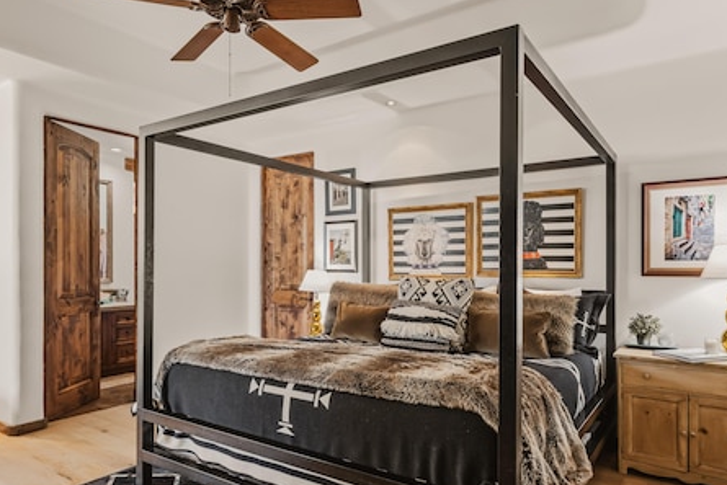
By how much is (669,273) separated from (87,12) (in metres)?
4.20

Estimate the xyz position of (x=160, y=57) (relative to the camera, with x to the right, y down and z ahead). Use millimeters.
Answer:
(-1569, -1423, 4222)

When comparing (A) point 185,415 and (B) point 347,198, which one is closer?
(A) point 185,415

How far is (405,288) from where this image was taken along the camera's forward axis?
360 centimetres

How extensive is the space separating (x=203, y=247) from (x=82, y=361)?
1512mm

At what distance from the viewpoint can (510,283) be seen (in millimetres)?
1577

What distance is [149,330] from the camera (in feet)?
8.99

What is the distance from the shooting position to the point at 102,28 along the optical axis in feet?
12.6

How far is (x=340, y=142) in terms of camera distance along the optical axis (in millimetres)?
5197

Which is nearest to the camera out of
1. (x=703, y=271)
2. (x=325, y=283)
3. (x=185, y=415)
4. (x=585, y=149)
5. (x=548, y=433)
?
(x=548, y=433)

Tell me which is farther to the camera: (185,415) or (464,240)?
(464,240)

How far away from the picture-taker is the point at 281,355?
2.50m

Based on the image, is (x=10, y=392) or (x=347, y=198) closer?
(x=10, y=392)

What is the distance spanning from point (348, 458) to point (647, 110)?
3.06 metres

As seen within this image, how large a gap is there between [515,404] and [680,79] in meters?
2.94

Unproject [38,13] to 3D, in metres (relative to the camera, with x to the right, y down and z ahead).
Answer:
(-2.07, -1.45, 3.50)

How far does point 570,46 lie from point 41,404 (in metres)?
4.53

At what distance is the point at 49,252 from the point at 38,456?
5.11 ft

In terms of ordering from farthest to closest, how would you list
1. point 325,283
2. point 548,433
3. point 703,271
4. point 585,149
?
point 325,283 → point 585,149 → point 703,271 → point 548,433

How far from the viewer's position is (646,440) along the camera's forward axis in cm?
296

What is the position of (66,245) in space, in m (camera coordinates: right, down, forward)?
(-2.42, 0.03, 4.35)

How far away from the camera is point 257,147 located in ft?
19.1

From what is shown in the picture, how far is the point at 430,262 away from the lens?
4.46 m
